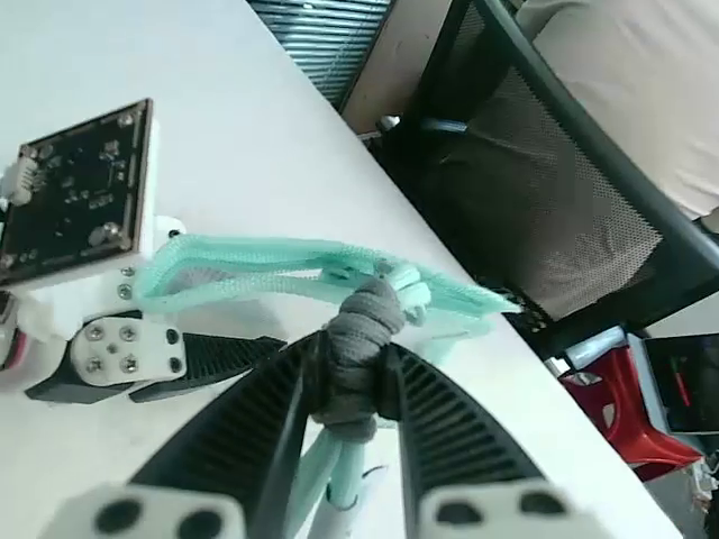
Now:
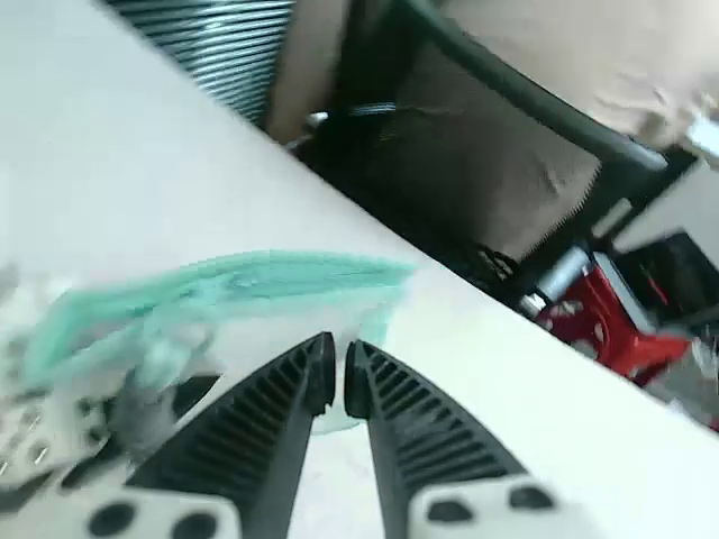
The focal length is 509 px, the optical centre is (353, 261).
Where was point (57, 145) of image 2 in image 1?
[147, 76]
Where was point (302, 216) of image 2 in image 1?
[354, 213]
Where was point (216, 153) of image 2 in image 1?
[290, 129]
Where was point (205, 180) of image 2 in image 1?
[273, 151]
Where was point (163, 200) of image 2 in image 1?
[230, 159]
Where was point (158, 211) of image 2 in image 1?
[224, 169]
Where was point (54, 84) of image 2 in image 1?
[158, 17]
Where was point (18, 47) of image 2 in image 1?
out of view
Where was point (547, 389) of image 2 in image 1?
[540, 452]
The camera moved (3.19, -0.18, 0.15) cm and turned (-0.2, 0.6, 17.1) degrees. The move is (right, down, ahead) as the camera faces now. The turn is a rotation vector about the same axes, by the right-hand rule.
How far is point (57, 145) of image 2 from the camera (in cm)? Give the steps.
Same point in image 1: (147, 76)
Lens distortion: small
Without the rotation = (147, 76) rotated by (0.2, -0.6, -17.1) degrees = (95, 143)
Shift in x = 95 - 57 = 38 px
Pixels from centre = 95 - 353 = -258 px
Depth = (focal length * move right - pixels from centre * move ahead) / shift = (509 * 3.19 - (-258) * 0.15) / 38 = (1623.71 - (-38.7)) / 38 = 1662.41 / 38 = 43.7 cm
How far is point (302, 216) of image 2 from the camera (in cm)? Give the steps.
Same point in image 1: (354, 213)
Lens distortion: small
Without the rotation = (354, 213) rotated by (0.2, -0.6, -17.1) degrees = (334, 214)
Shift in x = 334 - 302 = 32 px
Pixels from centre = 334 - 353 = -19 px
Depth = (focal length * move right - pixels from centre * move ahead) / shift = (509 * 3.19 - (-19) * 0.15) / 32 = (1623.71 - (-2.85)) / 32 = 1626.56 / 32 = 50.8 cm
